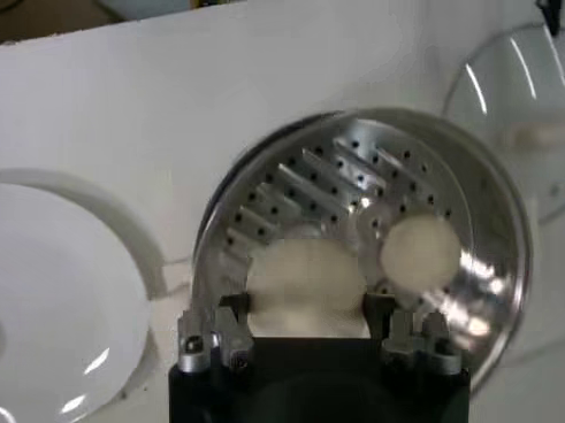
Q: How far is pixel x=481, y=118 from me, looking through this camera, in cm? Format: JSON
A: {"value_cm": 52.4}
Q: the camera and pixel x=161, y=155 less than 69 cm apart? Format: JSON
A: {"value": true}
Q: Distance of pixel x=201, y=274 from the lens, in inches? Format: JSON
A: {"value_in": 12.8}
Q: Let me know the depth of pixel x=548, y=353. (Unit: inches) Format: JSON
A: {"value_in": 24.4}
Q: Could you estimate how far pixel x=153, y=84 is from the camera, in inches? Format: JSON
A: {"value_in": 17.4}
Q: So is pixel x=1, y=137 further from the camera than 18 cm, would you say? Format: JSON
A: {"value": true}
